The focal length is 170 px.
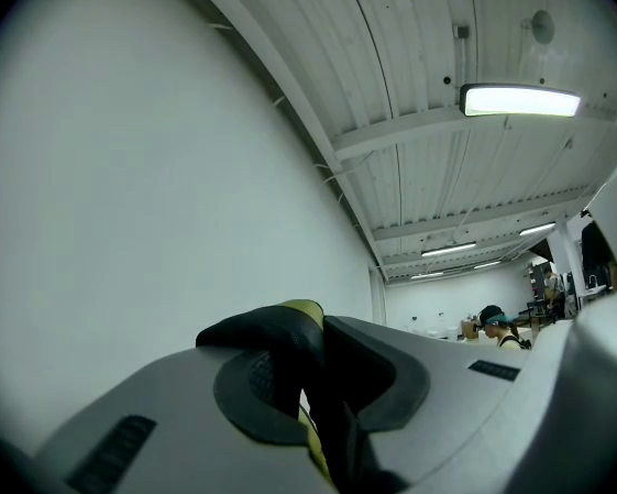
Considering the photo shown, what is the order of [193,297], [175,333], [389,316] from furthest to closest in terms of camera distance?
[389,316]
[193,297]
[175,333]

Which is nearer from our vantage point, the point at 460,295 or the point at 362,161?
the point at 362,161

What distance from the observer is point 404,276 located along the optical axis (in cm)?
455.5

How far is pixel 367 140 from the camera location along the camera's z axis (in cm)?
121.0

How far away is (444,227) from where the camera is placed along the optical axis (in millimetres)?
2464

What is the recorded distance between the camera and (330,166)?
1.513 m

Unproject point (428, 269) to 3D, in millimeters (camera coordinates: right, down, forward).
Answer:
(3507, 689, 4195)

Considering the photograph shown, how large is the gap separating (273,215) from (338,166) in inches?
41.55

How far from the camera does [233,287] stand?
20.79 inches

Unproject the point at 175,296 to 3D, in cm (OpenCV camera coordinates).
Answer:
(-34.2, 13.0, 36.2)

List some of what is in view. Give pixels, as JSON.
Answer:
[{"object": "person", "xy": [496, 325]}]

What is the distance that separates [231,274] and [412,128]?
161.0cm

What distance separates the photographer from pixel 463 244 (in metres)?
3.017

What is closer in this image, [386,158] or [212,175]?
[212,175]

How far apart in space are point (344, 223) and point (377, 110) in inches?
49.10

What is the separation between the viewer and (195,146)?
0.476 m

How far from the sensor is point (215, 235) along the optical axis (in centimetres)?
50.8

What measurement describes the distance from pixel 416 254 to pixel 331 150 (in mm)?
3765
